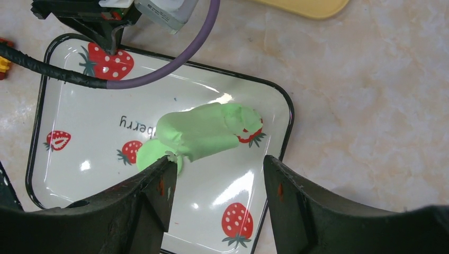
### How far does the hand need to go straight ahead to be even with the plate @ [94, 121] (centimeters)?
Still 14.3 cm.

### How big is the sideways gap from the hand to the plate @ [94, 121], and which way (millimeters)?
186 mm left, approximately.

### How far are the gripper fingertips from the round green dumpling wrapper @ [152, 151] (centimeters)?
I estimate 19.5 cm.

